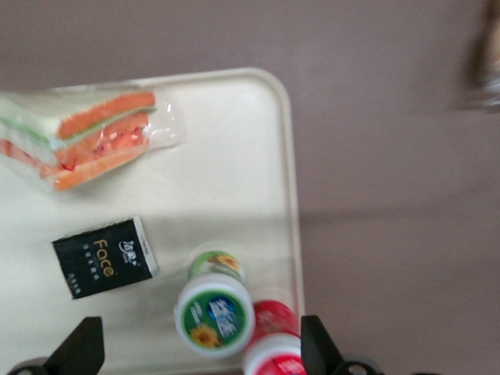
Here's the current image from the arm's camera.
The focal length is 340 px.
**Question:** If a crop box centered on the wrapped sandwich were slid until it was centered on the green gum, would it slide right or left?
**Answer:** Right.

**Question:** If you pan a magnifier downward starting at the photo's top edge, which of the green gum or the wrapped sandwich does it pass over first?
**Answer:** The wrapped sandwich.

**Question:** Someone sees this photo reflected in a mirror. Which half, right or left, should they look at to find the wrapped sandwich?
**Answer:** Right.

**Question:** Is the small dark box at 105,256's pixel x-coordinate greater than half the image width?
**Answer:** No.

